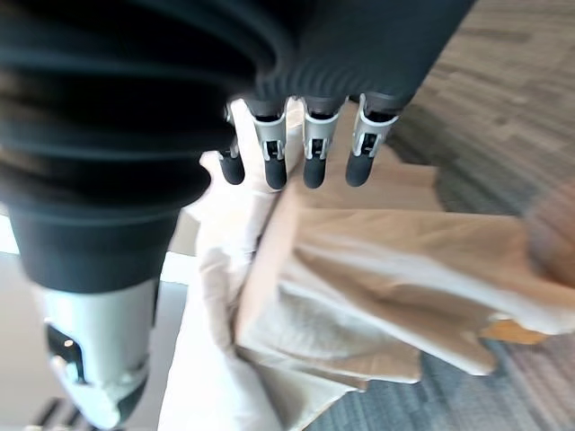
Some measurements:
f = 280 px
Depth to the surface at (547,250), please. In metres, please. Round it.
about 0.58 m

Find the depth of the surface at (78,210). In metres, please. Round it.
about 0.05 m

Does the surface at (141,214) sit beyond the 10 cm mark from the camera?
no

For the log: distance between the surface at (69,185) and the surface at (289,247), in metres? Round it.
about 0.36 m

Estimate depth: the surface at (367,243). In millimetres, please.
about 392 mm

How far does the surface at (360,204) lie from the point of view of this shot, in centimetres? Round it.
about 44 cm

